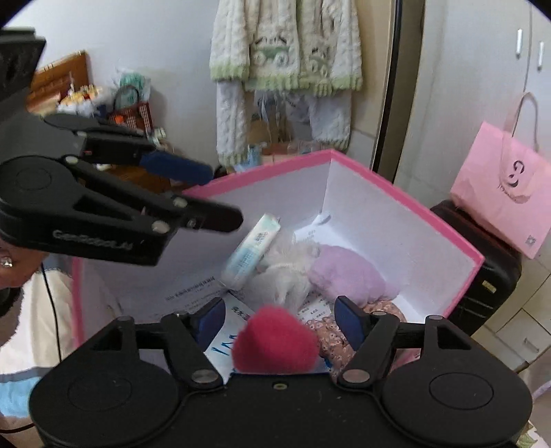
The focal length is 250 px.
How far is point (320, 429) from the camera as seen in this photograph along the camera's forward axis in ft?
0.13

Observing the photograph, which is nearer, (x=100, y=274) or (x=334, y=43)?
(x=100, y=274)

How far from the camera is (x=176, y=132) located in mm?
1231

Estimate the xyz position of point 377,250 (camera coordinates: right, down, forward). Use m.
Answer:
(0.111, 0.007, 0.276)

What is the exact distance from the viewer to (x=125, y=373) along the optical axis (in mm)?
51

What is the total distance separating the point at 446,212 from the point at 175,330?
754mm

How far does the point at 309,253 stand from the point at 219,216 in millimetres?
136

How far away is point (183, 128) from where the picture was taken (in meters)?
1.24

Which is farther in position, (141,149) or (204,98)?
(204,98)

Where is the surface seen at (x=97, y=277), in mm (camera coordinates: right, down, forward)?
(-159, 29, 182)

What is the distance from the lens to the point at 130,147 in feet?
0.46

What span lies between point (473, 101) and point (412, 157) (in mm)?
315

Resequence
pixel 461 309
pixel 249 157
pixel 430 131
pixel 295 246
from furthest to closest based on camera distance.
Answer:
pixel 249 157 > pixel 430 131 > pixel 461 309 > pixel 295 246

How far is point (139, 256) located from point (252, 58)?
2.658 ft

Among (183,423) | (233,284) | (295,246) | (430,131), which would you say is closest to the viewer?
(183,423)

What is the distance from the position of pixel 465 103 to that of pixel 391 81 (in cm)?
27.2

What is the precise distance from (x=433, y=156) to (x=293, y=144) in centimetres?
60.0

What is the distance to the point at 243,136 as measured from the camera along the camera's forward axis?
0.89 metres

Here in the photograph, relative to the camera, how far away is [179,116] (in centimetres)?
118.6

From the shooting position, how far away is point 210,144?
139.5 centimetres

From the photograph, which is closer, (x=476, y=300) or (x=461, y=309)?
(x=476, y=300)

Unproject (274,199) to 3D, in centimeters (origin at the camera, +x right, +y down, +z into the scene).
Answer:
(-0.5, -4.8, 27.5)

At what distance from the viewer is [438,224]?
7.72 inches
